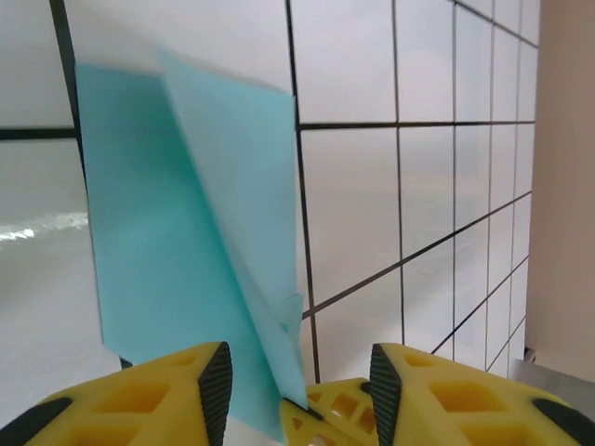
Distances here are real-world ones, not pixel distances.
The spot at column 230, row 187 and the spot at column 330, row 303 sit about 10 cm from each other.
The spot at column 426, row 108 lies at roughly 28 cm from the camera.
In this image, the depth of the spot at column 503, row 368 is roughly 51 cm.
